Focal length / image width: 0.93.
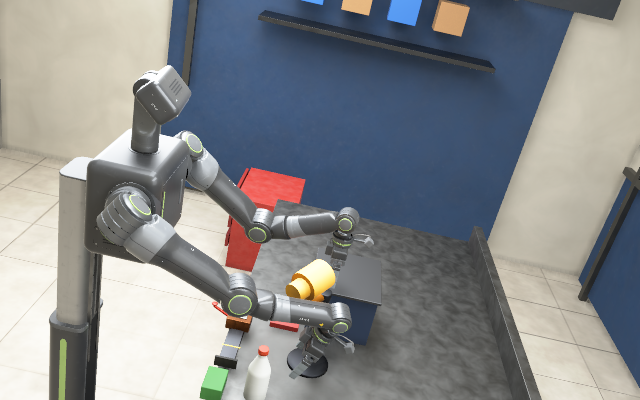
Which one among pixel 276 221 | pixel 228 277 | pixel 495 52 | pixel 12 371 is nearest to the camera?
pixel 228 277

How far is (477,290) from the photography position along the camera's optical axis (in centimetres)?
255.0

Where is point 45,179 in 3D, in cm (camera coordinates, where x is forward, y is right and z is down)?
(437.4, -201.2, -15.0)

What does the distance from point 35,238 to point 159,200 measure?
2594mm

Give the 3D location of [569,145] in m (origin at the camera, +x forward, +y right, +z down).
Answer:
(4.292, 1.795, -0.392)

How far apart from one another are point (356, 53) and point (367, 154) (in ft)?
2.42

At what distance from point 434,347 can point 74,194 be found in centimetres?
131.4

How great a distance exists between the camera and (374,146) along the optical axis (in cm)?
435.2

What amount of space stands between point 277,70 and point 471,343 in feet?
8.49

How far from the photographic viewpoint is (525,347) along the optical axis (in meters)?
3.73

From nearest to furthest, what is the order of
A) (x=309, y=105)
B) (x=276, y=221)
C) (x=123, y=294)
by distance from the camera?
(x=276, y=221) < (x=123, y=294) < (x=309, y=105)

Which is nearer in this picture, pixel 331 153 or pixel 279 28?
pixel 279 28

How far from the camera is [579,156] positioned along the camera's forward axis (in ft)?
14.17

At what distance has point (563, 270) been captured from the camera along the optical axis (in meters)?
4.72

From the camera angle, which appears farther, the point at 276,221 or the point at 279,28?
the point at 279,28

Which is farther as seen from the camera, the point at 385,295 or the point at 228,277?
the point at 385,295

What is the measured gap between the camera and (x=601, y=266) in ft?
13.97

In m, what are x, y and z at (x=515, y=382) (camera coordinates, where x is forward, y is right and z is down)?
(1.979, 0.648, 0.605)

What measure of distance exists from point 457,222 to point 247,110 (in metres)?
1.79

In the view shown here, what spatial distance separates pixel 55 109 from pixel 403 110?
260.7 cm

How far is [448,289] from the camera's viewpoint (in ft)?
8.23

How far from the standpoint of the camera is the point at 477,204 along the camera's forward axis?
4476mm

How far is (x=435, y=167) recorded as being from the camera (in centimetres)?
438.0
